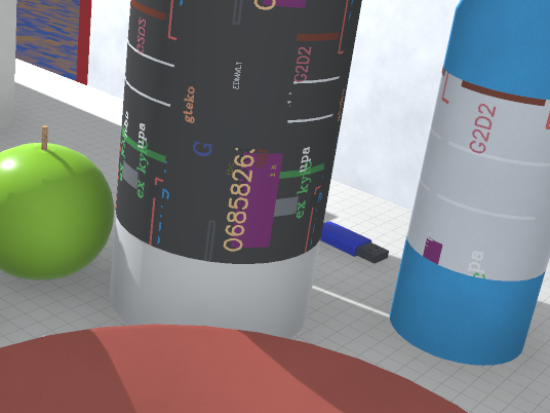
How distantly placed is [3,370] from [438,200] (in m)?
0.179

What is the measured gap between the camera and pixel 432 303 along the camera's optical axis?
1.194ft

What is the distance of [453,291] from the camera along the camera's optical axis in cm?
35.8

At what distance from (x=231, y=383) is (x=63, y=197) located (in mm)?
109

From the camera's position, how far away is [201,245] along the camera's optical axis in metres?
0.329

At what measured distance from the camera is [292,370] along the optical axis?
309mm

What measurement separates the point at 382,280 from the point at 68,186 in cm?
16.2

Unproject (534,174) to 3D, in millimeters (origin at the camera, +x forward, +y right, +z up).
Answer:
(335, 99, 12)

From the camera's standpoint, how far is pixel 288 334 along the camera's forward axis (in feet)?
1.193

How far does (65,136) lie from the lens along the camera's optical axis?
561mm

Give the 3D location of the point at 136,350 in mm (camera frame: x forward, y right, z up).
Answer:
(304, -48, -51)

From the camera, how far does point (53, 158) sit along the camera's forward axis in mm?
363

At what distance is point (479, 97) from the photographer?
331 millimetres

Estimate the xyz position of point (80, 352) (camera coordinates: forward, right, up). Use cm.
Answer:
(29.7, -6.7, -5.0)

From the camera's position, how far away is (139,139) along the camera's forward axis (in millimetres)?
330
